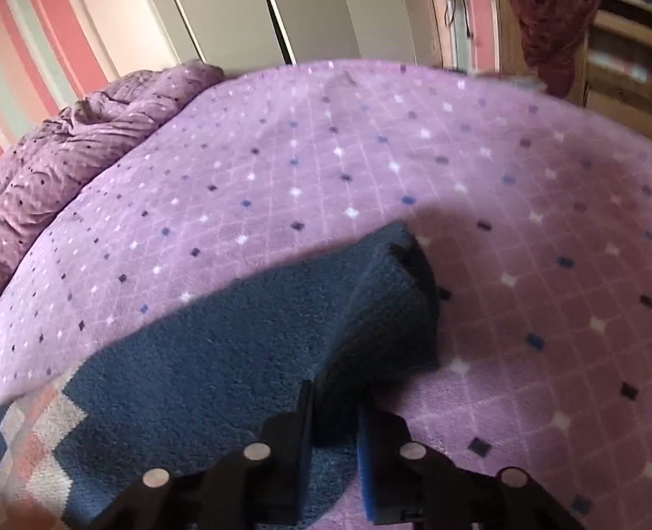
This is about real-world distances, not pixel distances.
the point at (439, 131) ↔ the point at (336, 302) distance: 17.8 cm
camera depth of the point at (153, 211): 28.1 cm
deeper object, the point at (217, 341) vs the point at (332, 141): the point at (332, 141)
the point at (439, 131) camera depth: 24.3 cm
farther item, the point at (336, 302) vs the point at (420, 474): the point at (336, 302)
distance between the point at (323, 53) and the point at (217, 341): 127.7 cm
depth reading for the point at (323, 53): 109.9 cm
